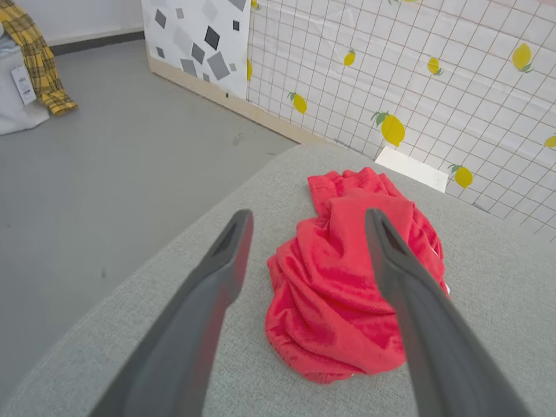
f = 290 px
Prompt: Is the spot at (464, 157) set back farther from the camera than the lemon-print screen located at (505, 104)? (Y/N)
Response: Y

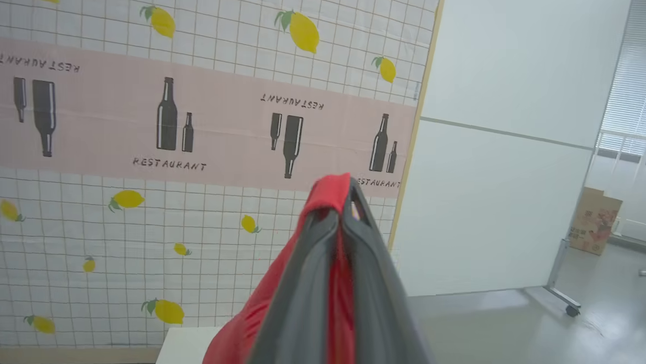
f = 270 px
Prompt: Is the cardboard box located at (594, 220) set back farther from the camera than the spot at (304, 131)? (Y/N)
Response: Y

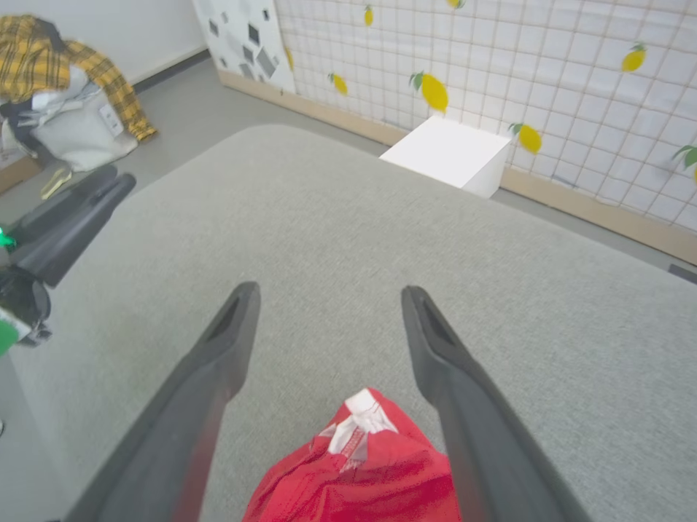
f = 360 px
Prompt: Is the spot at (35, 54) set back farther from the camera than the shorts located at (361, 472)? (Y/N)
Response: Y

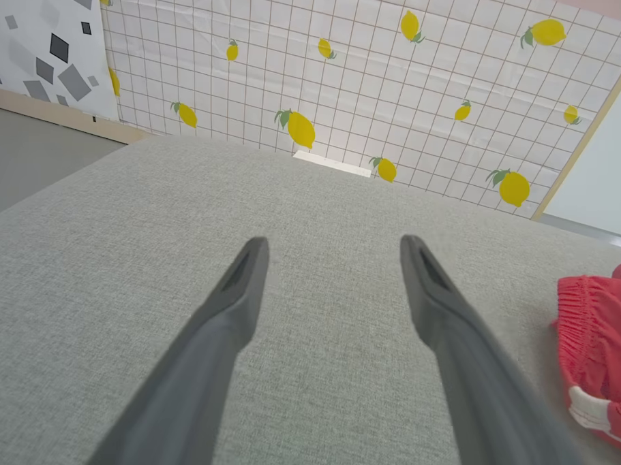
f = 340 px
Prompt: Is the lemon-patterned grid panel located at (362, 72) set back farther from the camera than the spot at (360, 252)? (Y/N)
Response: Y

